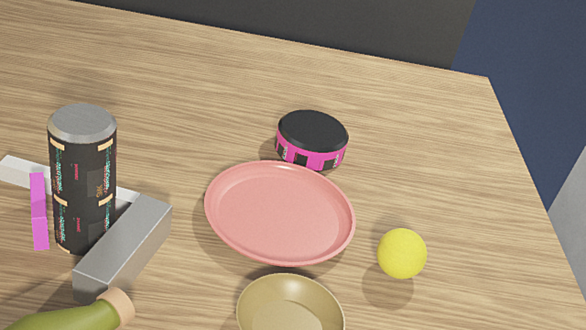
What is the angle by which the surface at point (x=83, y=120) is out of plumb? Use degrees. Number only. 90
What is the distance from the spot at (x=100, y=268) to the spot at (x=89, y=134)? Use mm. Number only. 109
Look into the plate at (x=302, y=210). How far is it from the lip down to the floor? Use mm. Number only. 11
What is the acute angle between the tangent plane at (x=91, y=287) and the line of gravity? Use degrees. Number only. 0
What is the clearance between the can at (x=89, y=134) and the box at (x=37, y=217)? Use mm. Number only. 5
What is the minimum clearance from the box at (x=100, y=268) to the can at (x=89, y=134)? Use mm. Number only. 5
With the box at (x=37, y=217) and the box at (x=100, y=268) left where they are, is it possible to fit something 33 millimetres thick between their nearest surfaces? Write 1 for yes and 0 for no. 1
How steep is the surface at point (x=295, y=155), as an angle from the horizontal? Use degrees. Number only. 90
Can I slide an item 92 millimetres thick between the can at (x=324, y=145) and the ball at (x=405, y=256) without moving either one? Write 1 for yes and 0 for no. 1
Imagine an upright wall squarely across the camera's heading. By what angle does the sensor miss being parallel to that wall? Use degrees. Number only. 37
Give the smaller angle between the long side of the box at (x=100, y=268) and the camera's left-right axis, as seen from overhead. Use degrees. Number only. 71
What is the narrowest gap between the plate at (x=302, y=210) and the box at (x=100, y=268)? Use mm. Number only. 36
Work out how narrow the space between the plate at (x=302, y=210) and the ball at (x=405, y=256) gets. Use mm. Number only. 27
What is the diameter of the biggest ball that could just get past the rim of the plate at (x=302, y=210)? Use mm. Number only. 150
